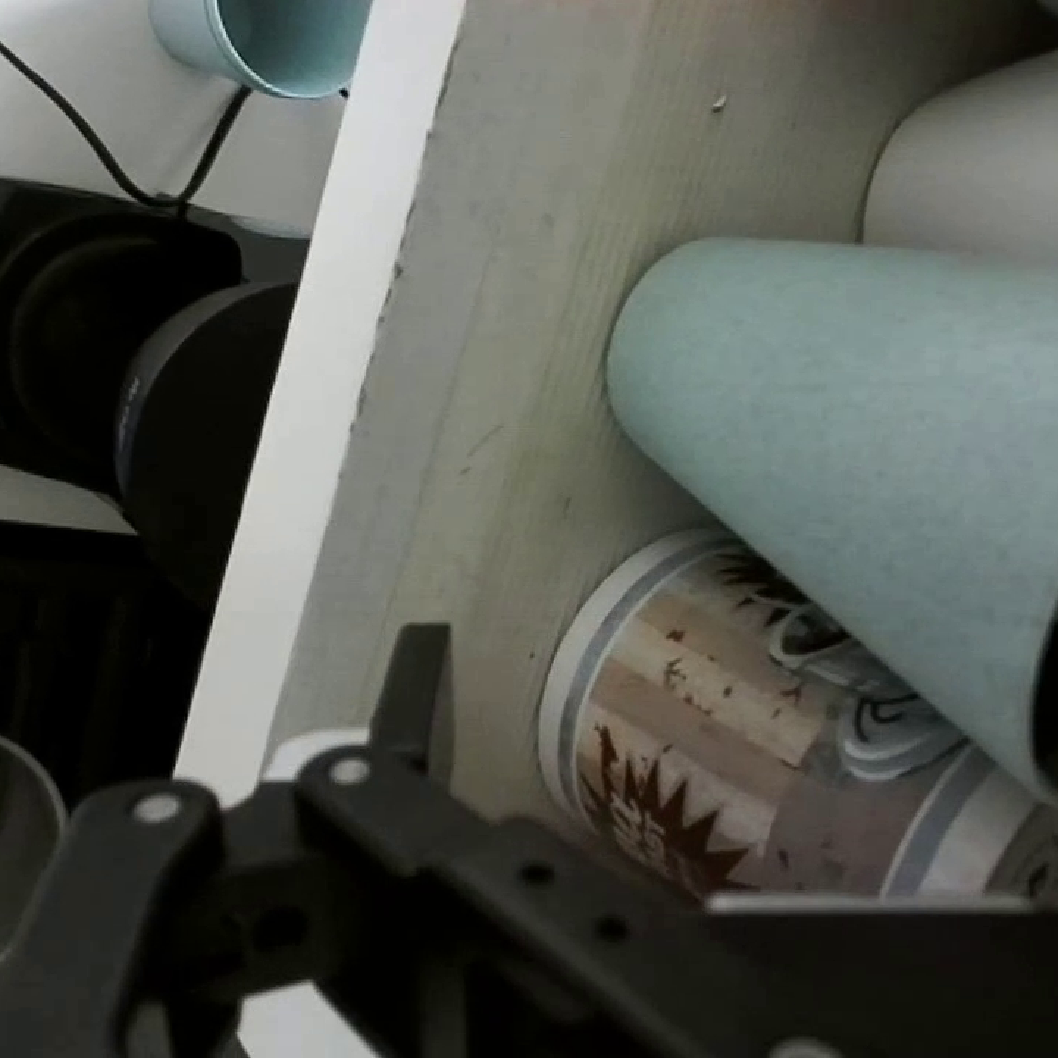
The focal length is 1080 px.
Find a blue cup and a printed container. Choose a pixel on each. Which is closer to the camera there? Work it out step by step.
Blue cup: pixel (947, 454), depth ≈ 16.0 cm
Printed container: pixel (758, 720), depth ≈ 23.0 cm
Depths: 16.0 < 23.0
Closer: blue cup
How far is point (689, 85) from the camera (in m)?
0.241
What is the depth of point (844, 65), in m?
0.267
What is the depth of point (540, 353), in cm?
23.8
